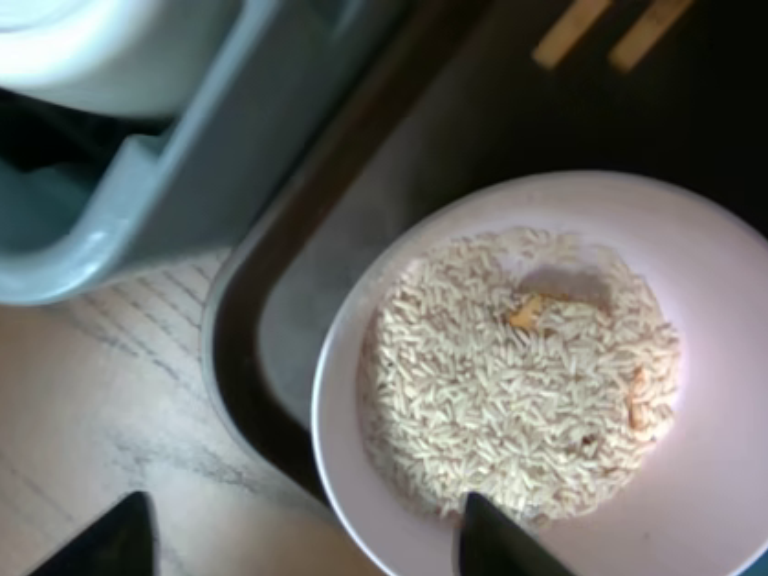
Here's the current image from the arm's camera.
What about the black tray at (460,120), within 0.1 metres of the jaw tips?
No.
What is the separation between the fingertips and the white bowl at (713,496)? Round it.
Distance is 13 centimetres.
